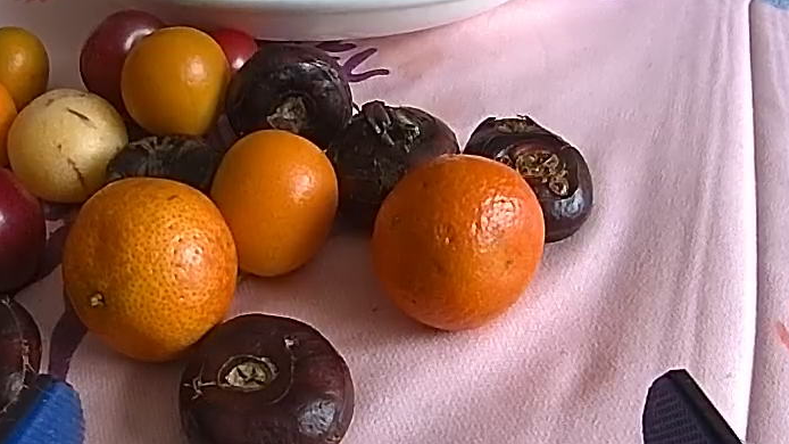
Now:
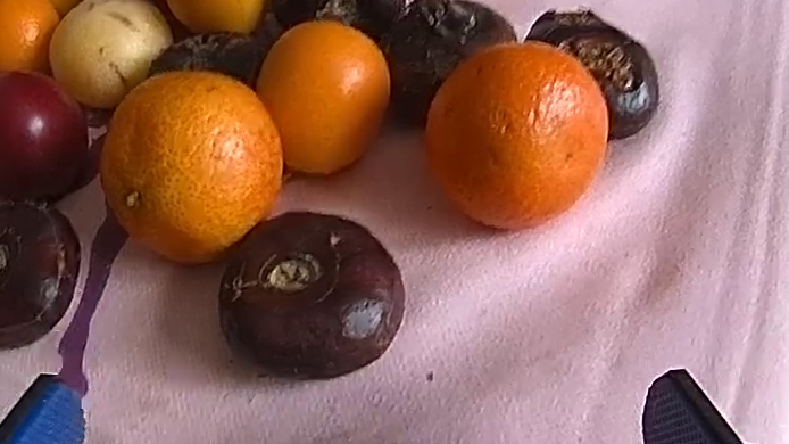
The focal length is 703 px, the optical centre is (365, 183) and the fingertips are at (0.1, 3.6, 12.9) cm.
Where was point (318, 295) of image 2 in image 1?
[274, 396]
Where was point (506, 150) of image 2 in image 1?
[449, 261]
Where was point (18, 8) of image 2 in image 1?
out of view
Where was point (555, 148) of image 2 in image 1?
[495, 257]
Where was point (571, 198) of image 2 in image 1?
[509, 301]
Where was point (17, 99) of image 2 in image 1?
out of view
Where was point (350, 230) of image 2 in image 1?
[302, 333]
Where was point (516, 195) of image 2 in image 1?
[459, 302]
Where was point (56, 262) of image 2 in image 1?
[21, 356]
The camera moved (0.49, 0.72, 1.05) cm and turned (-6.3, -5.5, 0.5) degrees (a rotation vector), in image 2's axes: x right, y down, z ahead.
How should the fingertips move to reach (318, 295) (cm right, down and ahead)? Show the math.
Same point in image 1: (274, 396)
Lens distortion: too large to triangulate
Estimated depth ≈ 14.7 cm
Right of the camera = (x - centre x) · depth / focal length = (318 - 365) · 14.7 / 703 = -1.0 cm
Down from the camera = (y - centre y) · depth / focal length = (295 - 183) · 14.7 / 703 = 2.3 cm
From the fingertips = (right, down, depth) - fingertips = (-1.0, 2.3, 14.7) - (0.1, 3.6, 12.9) = (-1.1, -1.3, 1.8) cm
Between the fingers? no
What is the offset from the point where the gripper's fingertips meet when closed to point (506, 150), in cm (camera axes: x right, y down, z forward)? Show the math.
Same point in image 1: (449, 261)
Lens distortion: small
With the camera's turn undone = (449, 261) rotated by (6.3, 5.5, -0.5) degrees = (518, 183)
Parallax in y = 183 - 150 = 33 px
Pixels from centre = 183 - 183 = 0 px
Depth = (focal length · move down - pixels from centre · move ahead) / parallax = (703 · 0.72 - 0 · 1.05) / 33 = (506.16 - 0) / 33 = 506.16 / 33 = 15.3 cm
Right of the camera = (x - centre x) · depth / focal length = (506 - 365) · 15.3 / 703 = 3.1 cm
Down from the camera = (y - centre y) · depth / focal length = (150 - 183) · 15.3 / 703 = -0.7 cm
From the fingertips = (right, down, depth) - fingertips = (3.1, -0.7, 15.3) - (0.1, 3.6, 12.9) = (3.0, -4.3, 2.4) cm
Between the fingers? no
